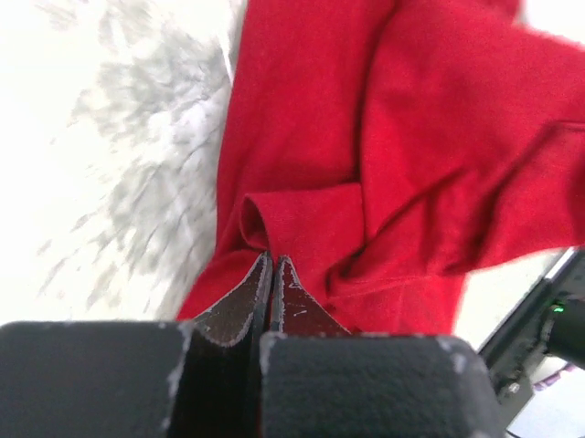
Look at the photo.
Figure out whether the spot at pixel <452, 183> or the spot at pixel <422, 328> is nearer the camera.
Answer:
The spot at pixel <452, 183>.
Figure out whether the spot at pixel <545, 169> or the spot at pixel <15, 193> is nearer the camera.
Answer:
The spot at pixel <15, 193>.
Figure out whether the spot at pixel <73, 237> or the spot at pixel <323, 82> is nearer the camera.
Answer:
The spot at pixel <73, 237>.
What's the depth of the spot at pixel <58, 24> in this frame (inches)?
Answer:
Roughly 5.5 in.
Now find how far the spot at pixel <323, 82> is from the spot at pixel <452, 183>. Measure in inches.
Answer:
Roughly 3.6 in.
